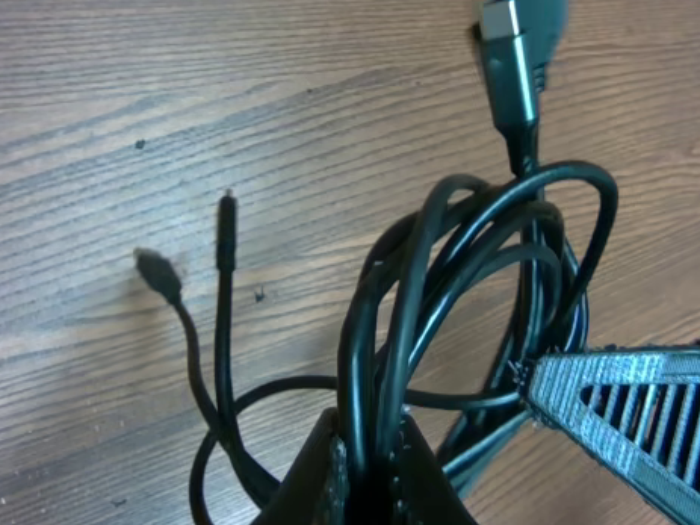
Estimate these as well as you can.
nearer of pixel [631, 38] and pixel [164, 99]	Pixel [164, 99].
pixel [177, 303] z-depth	30.8 cm.
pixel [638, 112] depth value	47.9 cm.
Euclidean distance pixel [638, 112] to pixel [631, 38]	7.8 cm.
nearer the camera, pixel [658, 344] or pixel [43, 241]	Pixel [43, 241].
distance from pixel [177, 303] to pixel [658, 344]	44.1 cm.
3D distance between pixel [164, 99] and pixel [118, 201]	7.1 cm.
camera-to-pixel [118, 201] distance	30.0 cm.
